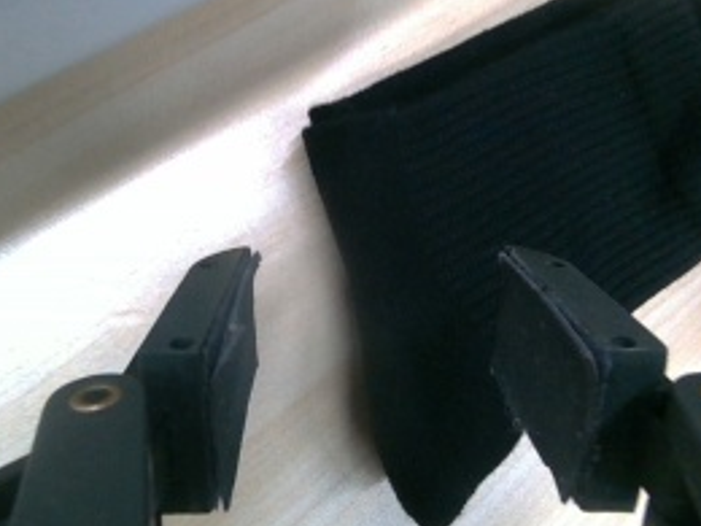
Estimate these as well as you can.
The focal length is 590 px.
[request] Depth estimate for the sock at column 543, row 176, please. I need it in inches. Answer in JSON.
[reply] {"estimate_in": 6.1}
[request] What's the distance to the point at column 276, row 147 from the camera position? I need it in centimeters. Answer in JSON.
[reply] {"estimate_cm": 14.5}
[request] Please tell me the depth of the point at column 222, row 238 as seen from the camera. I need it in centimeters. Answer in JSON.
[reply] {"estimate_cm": 13.7}
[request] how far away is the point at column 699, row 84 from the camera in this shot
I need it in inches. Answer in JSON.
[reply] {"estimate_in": 6.7}
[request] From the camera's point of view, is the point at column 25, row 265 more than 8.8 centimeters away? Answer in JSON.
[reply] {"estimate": true}
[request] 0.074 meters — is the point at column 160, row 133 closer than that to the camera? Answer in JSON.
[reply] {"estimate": false}
